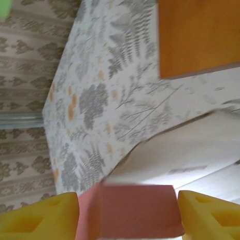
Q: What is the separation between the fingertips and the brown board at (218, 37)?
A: 14.6 cm
